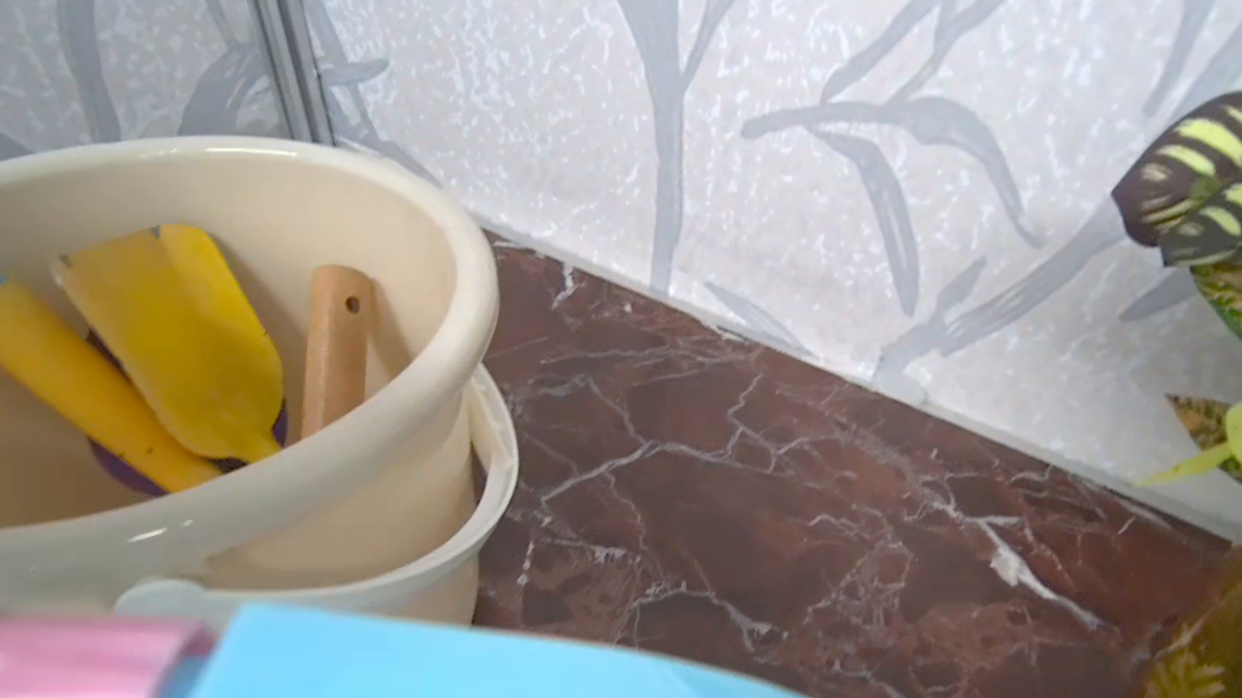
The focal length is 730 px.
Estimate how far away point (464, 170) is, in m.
0.669
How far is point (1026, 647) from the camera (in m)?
0.393
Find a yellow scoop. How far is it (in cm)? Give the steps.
Location: (152, 289)
Edge pixels: (131, 381), (244, 298)
Size in pixels = √((244 − 131)² + (381 − 298)²) = 140 px
Physical size ≈ 5.9 cm
Distance = focal length × physical size ÷ size in pixels = 730 × 5.9 ÷ 140 = 30.8 cm
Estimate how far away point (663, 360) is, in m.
0.534
